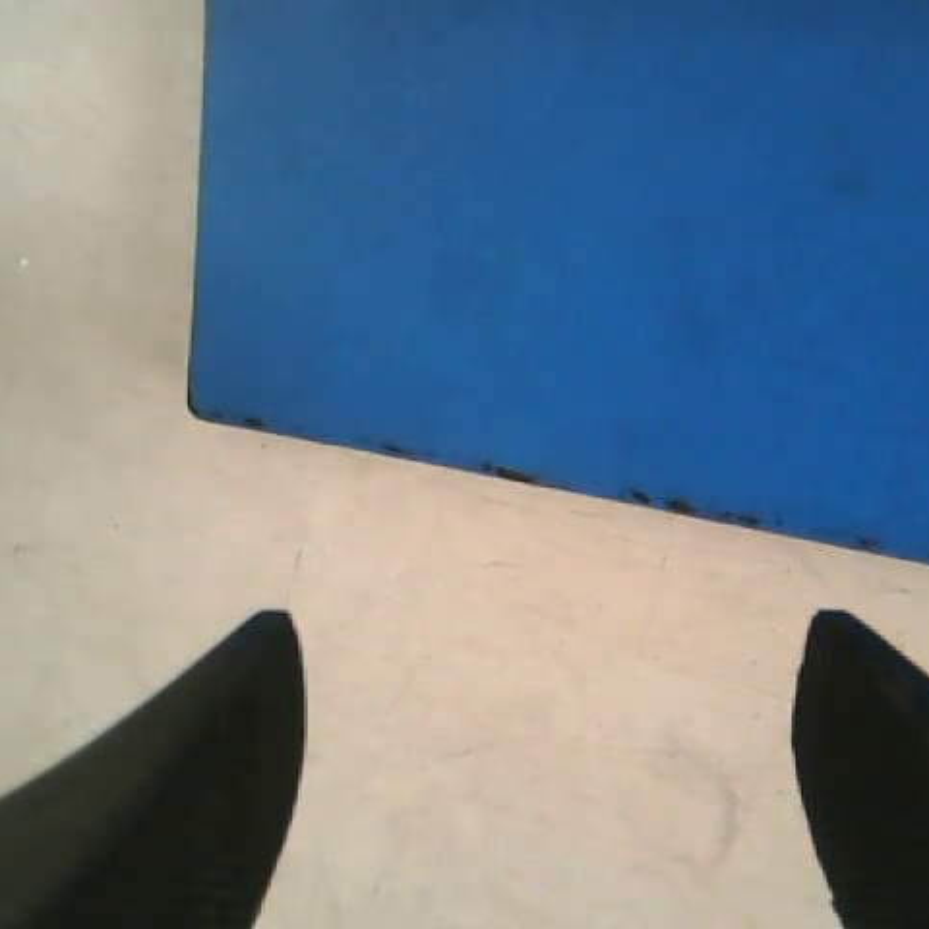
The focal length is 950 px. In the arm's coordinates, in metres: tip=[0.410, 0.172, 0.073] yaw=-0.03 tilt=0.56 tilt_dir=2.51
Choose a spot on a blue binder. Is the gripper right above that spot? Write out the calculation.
Blue binder: pixel (751, 262)
Where the gripper would land: (722, 568)
Error right in the image ≈ 0.006 m
Error up in the image ≈ 0.060 m
Image right, in the arm's axes = (cos(yaw), sin(yaw)) = (cos(-0.03), sin(-0.03)) = (1.000, -0.030)
Image up, in the arm's axes = (-sin(yaw), cos(yaw)) = (0.030, 1.000)
Move = error right × image right + error up × image up = 0.006 × (1.000, -0.030) + 0.060 × (0.030, 1.000) = (0.008, 0.060) m
New position = tip + move = (0.410, 0.172) + (0.008, 0.060) = (0.418, 0.232) m
Distance to move = √(0.008² + 0.060²) = 0.061 m
Lined up (within 0.02 m)? 0.061 ≥ 0.02, so no
